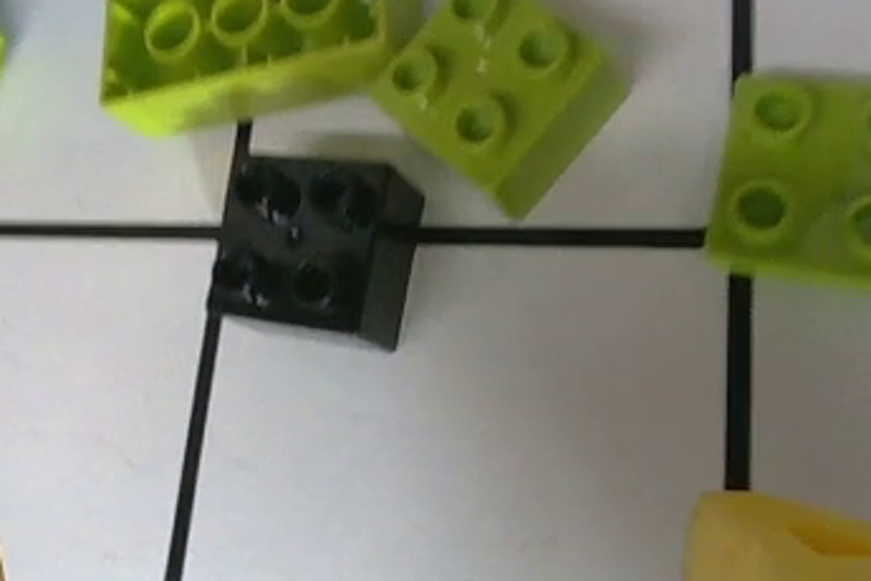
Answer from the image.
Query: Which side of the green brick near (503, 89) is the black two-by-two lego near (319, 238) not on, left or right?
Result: Right.
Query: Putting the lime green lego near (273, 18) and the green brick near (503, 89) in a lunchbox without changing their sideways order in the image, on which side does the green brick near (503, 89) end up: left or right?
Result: Right.
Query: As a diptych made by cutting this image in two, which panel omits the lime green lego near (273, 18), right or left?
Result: Right.
